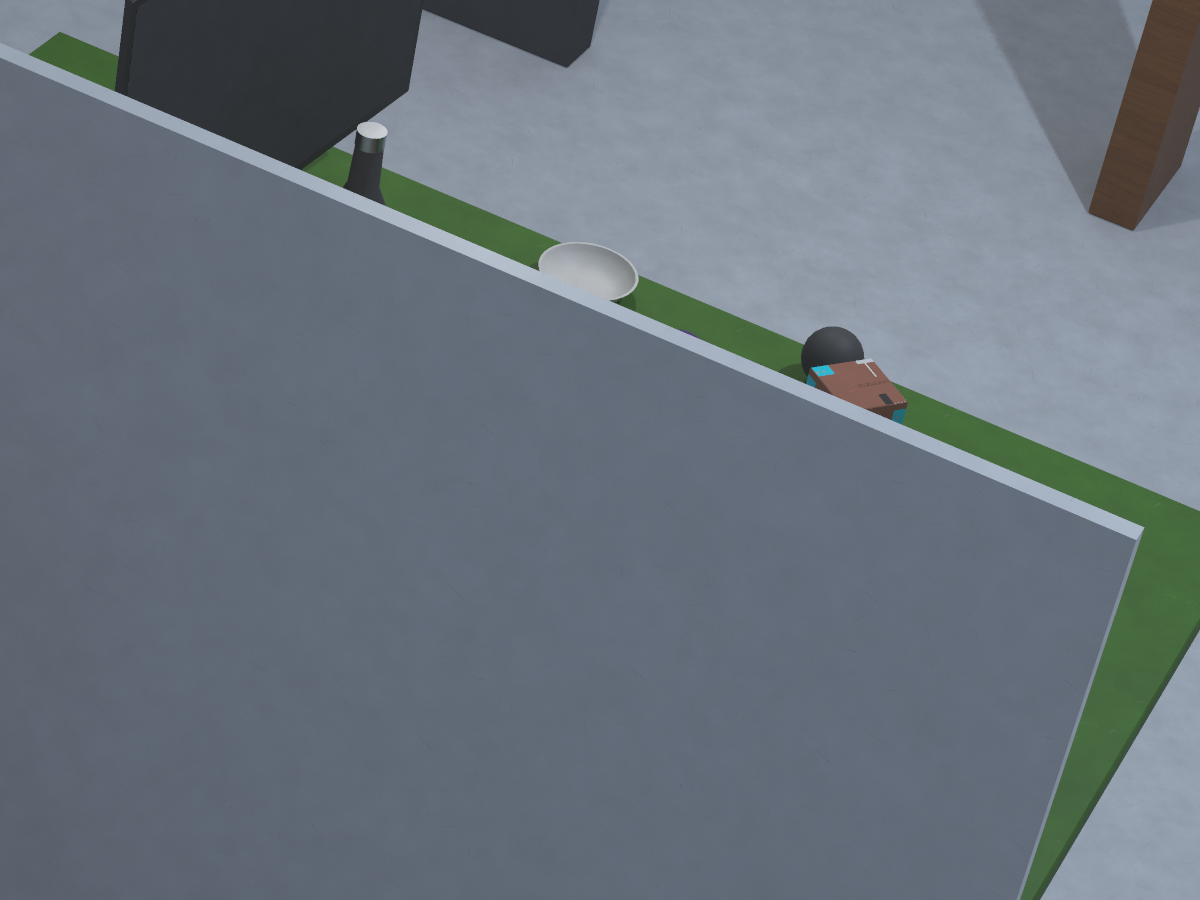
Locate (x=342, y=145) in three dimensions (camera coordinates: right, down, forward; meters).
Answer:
(-0.379, -0.448, 5.544)

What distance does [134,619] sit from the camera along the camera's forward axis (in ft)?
11.372

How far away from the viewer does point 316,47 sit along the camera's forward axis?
12.641ft

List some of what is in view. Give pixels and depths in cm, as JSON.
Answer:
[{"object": "bowl", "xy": [590, 269], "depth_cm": 406.8}]

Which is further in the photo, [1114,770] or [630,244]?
[630,244]

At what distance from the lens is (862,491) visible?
119.37 inches

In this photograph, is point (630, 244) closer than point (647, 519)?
No

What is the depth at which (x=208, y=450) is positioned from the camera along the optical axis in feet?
10.900

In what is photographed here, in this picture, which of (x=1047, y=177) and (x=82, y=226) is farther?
(x=1047, y=177)

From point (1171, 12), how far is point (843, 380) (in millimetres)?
2086

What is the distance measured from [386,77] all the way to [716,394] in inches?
43.48

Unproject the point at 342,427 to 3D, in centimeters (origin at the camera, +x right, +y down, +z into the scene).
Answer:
(-22.2, -1.9, 324.1)

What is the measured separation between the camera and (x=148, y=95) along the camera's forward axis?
11.700ft

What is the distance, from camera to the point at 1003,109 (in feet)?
19.571

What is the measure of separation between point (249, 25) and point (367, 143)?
0.568 ft

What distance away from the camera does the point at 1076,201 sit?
5782 mm

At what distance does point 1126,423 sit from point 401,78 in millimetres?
1616

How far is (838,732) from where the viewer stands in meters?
3.166
